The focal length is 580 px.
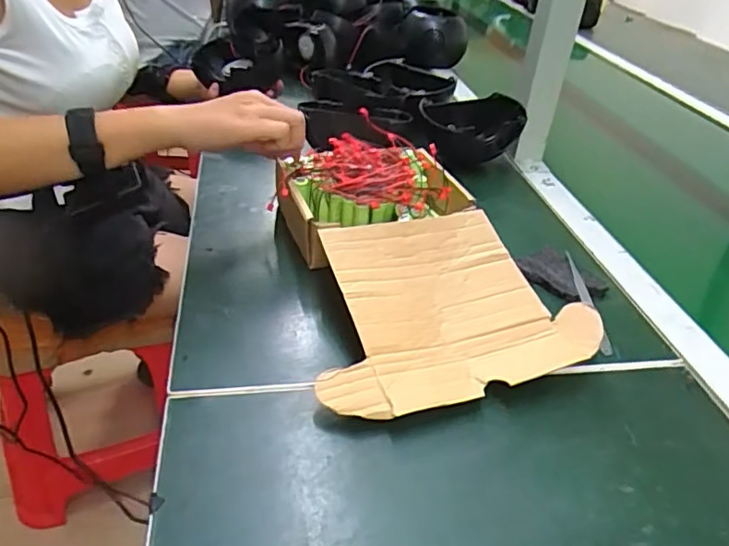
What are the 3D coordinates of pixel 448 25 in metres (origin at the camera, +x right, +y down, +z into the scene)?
(0.146, -0.434, 1.023)

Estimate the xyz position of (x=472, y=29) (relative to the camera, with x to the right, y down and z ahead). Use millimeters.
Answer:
(353, -799, 1917)

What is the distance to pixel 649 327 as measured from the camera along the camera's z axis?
19.35 inches

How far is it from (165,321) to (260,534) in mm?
655

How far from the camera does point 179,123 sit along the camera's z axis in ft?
1.673

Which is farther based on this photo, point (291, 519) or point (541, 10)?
point (541, 10)

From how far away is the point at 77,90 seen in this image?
665mm

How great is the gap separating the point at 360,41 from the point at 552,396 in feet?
2.393

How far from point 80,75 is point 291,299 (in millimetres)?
390

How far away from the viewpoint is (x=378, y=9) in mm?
1037

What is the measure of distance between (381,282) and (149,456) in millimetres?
798

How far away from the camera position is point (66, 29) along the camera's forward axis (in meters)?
0.641

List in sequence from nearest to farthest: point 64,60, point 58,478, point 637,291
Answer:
point 637,291 → point 64,60 → point 58,478

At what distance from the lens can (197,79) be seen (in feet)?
2.600

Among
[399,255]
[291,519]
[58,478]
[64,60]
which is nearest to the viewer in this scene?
[291,519]

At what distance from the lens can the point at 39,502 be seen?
103.3 centimetres

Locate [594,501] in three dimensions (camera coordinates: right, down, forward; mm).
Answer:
(143, 141, 361)

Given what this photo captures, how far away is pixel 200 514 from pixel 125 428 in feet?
3.282

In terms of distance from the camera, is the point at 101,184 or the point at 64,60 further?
the point at 64,60

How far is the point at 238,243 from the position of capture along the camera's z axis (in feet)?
1.834

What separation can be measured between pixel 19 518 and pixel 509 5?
5.474 ft

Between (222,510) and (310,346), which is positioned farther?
(310,346)

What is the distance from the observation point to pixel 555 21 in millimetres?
646
